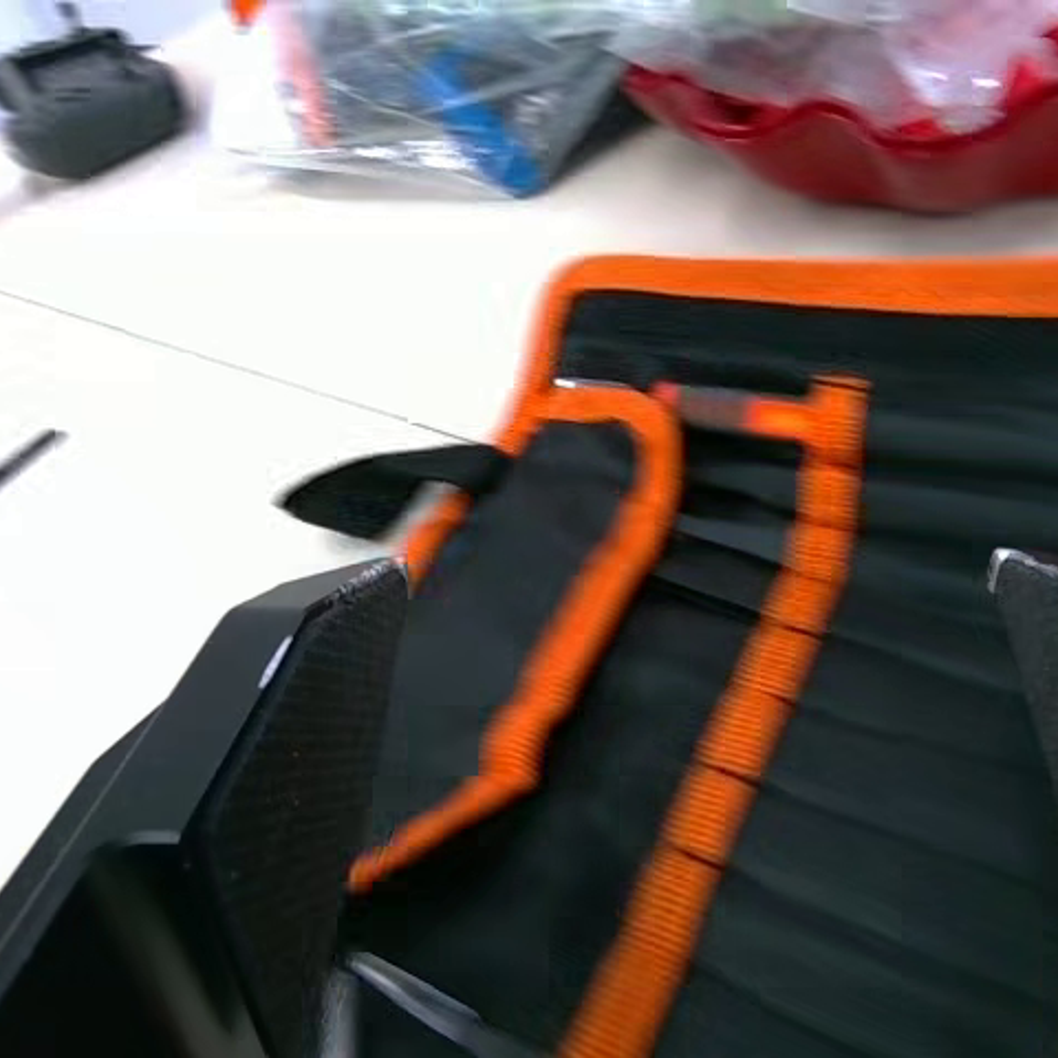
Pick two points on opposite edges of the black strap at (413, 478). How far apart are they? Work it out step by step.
Actual span ≈ 5.2 cm
Opposite edges: (306, 522), (492, 447)
Apparent span = √((492 - 306)² + (522 - 447)²) = 201 px
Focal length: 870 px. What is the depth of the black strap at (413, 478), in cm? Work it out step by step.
Distance = focal length × actual span / apparent span = 870 × 5.2 / 201 = 22.5 cm
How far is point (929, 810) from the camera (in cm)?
14.0
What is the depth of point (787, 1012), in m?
0.126
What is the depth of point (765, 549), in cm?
18.4
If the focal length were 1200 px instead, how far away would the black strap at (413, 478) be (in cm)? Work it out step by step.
Distance = focal length × actual span / apparent span = 1200 × 5.2 / 201 = 31.0 cm
